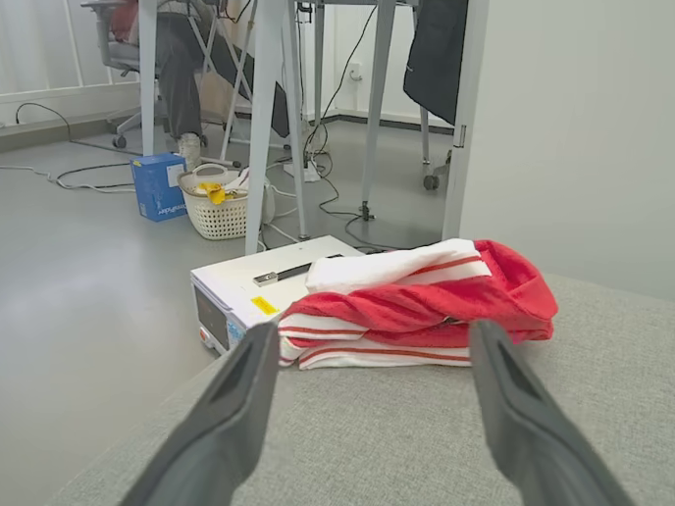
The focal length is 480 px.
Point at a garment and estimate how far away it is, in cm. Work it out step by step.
Location: (384, 314)
Endpoints: (291, 305), (555, 300)
Size in the image = √((555 - 291)² + (305 - 300)²) = 264 px
Actual size ≈ 17.4 cm
Distance = focal length · actual size / size in the image = 480 · 17.4 / 264 = 31.6 cm
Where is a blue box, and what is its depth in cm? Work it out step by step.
Location: (157, 170)
Endpoints: (156, 155), (165, 218)
Size in the image = √((165 - 156)² + (218 - 155)²) = 64 px
Actual size ≈ 18.6 cm
Distance = focal length · actual size / size in the image = 480 · 18.6 / 64 = 139.5 cm
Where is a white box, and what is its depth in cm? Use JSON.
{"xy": [235, 304], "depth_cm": 76.0}
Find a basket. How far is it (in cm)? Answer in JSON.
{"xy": [219, 221], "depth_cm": 130.4}
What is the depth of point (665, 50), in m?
0.523
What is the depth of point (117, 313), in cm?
104.6
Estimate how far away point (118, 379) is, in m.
0.861
